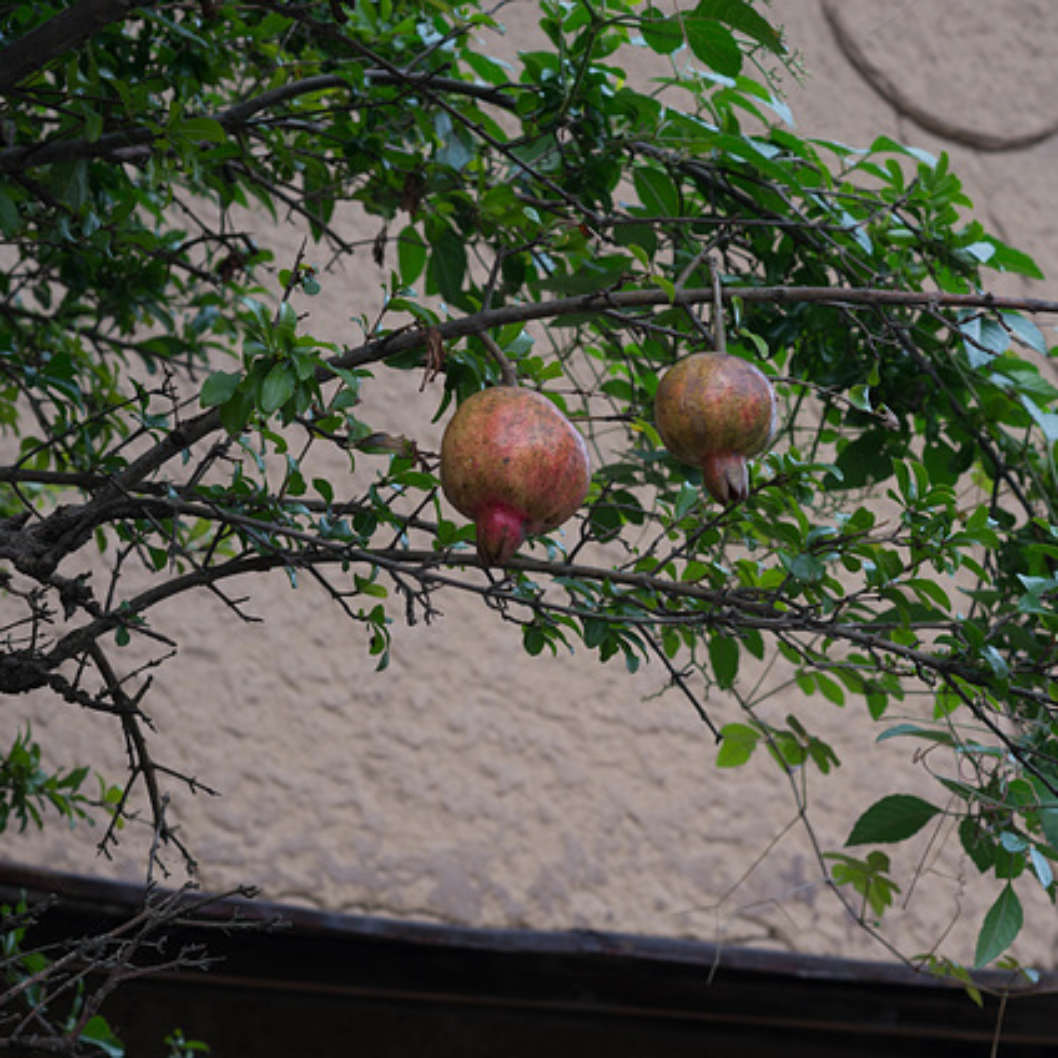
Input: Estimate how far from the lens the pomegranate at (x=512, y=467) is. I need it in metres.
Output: About 1.335 metres.
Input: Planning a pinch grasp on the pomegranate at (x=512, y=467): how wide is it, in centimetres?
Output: I'd put it at 8.4 centimetres.
